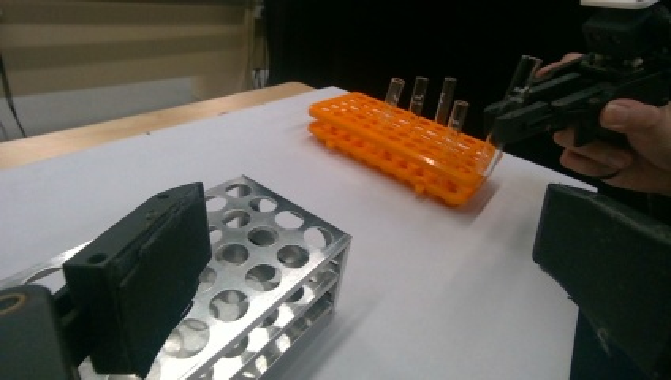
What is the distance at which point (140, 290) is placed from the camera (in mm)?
64

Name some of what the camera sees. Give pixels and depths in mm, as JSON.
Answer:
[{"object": "orange rack", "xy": [394, 135], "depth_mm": 433}]

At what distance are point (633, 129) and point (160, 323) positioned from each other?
0.316 m

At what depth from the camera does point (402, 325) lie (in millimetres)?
260

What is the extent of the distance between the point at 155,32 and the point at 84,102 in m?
0.414

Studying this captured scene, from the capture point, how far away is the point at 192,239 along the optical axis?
83mm

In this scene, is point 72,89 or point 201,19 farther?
point 201,19

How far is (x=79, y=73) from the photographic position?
4.356ft

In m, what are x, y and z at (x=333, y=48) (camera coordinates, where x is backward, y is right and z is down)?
(-1.432, -0.009, -0.593)

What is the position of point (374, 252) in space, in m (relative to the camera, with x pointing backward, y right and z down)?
(-0.322, 0.036, 0.058)

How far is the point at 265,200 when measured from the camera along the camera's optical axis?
0.257 metres

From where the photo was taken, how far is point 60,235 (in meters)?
0.279

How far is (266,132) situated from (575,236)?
1.484ft

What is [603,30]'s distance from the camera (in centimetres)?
25.8

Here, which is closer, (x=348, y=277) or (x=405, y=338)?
(x=405, y=338)

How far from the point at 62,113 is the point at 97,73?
0.211m

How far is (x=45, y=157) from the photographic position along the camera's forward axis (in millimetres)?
396

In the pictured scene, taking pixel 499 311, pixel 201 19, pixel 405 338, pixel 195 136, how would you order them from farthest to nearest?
pixel 201 19, pixel 195 136, pixel 499 311, pixel 405 338
